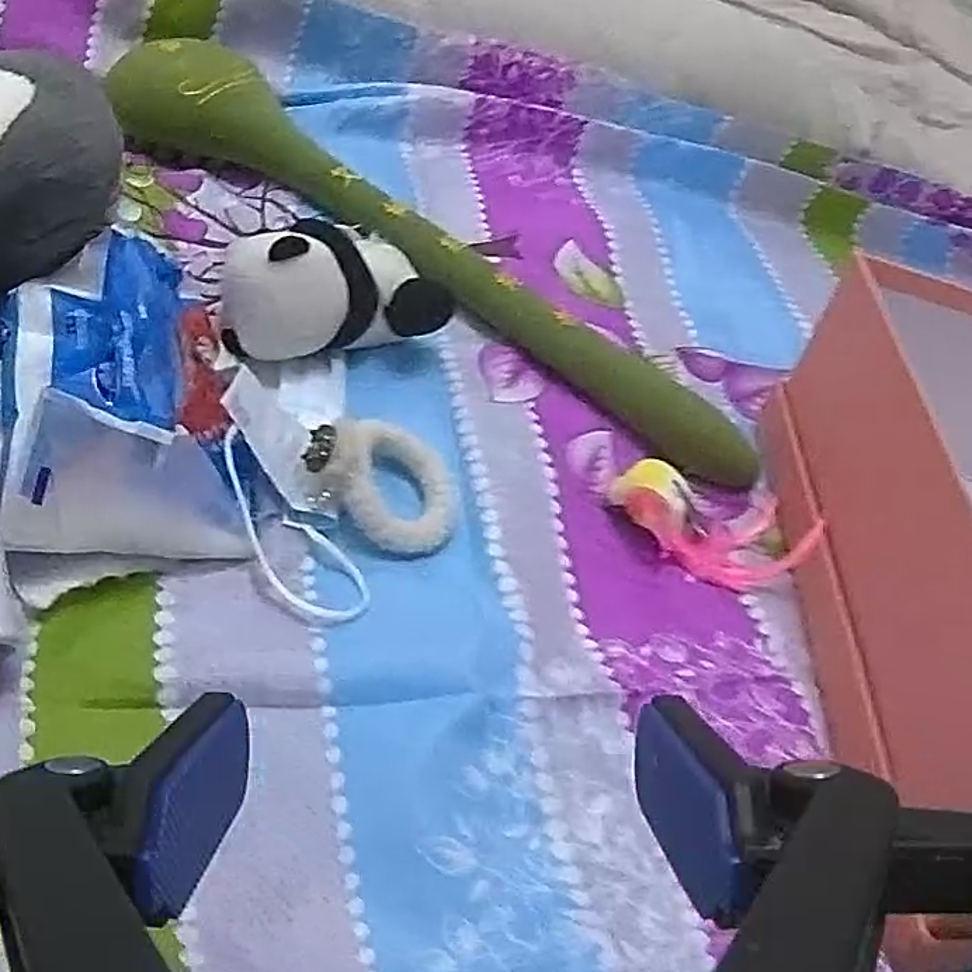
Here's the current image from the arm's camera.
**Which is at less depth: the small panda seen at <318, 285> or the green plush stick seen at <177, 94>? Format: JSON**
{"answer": "small panda"}

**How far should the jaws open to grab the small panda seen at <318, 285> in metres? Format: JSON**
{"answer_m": 0.063}

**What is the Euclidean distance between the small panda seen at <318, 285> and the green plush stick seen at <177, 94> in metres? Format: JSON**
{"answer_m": 0.202}

